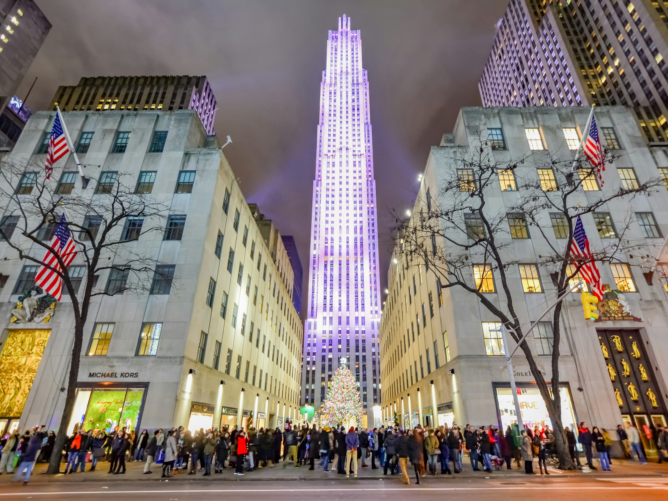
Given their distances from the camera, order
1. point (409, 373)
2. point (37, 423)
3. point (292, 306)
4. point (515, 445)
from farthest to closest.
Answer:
point (292, 306), point (409, 373), point (37, 423), point (515, 445)

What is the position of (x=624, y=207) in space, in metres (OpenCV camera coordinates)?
(26.31, -3.87, 30.56)

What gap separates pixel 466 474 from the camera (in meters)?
16.2

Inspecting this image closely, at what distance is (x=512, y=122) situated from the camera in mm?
34397

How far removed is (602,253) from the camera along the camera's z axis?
21284 millimetres

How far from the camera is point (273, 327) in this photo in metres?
51.7

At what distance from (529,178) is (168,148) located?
33777mm

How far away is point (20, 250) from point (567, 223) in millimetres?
38583

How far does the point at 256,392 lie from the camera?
41.8 meters

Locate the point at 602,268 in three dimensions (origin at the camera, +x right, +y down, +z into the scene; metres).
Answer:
(22.25, 1.53, 27.99)

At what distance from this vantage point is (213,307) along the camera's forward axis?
2966cm

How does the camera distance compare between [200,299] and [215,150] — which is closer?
[200,299]

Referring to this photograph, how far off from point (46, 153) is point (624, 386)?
53.4 metres

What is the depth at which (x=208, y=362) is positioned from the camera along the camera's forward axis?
28.5 m

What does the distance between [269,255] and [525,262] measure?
33.4 meters

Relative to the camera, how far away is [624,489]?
37.3 ft

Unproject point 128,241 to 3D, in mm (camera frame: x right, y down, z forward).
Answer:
(-13899, -619, 23733)

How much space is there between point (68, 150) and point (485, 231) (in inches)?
1315

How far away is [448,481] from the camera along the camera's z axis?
569 inches

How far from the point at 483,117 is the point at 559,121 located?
7.64 metres

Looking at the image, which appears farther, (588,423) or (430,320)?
(430,320)

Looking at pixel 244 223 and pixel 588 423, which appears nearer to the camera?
pixel 588 423

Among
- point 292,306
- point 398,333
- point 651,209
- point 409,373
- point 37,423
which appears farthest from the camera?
point 292,306
